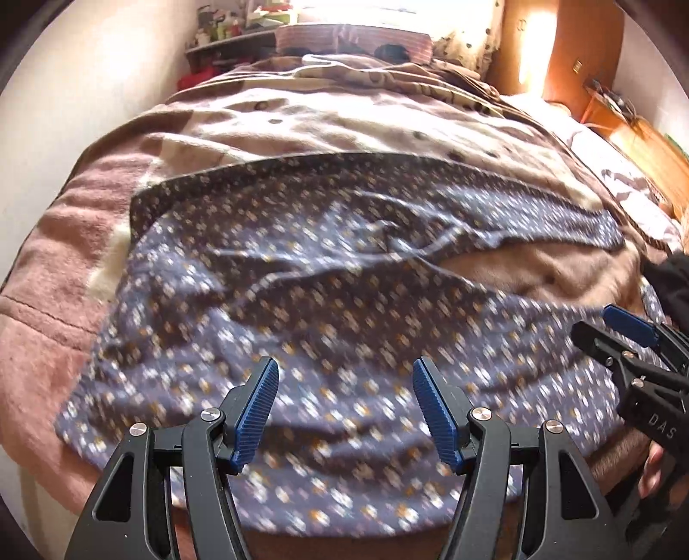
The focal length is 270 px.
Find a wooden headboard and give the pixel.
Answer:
(637, 142)

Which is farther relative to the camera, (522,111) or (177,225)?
(522,111)

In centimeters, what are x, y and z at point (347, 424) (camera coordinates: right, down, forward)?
(0.2, 8.6, 15.8)

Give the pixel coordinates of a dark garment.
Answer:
(671,280)

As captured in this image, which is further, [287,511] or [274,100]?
[274,100]

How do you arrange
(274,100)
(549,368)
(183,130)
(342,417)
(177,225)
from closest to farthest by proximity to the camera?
(342,417) → (549,368) → (177,225) → (183,130) → (274,100)

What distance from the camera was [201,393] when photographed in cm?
15.4

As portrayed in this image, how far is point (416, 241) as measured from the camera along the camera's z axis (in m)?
0.274

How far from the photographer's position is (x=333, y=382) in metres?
0.188

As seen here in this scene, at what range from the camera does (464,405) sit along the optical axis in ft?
0.263

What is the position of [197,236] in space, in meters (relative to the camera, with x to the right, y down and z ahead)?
(-0.162, -0.061, 0.257)

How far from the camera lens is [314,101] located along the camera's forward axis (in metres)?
0.505

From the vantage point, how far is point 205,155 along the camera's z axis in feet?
1.082

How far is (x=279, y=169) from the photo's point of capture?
0.306 meters

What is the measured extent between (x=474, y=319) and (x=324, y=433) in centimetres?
16.5

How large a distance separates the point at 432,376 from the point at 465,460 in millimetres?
40

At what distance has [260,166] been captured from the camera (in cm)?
29.4

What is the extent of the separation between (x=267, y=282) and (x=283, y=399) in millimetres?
102

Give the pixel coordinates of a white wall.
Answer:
[86,77]

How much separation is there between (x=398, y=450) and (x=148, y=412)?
17.0 centimetres
